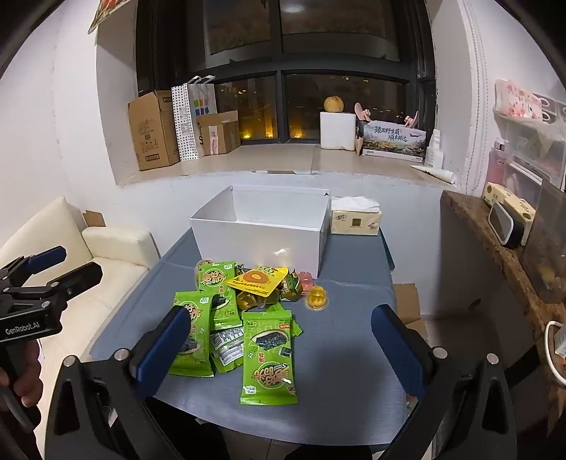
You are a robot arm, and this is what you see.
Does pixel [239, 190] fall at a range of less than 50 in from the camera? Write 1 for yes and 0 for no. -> 1
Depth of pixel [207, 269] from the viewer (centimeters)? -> Around 41.1 cm.
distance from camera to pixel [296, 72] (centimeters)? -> Roughly 86.8 cm from the viewpoint.
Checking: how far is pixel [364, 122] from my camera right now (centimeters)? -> Pixel [364, 122] sits about 75.9 cm away.
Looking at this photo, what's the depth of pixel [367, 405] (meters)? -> Its depth is about 0.227 m.
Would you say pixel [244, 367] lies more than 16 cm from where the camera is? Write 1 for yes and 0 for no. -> 1
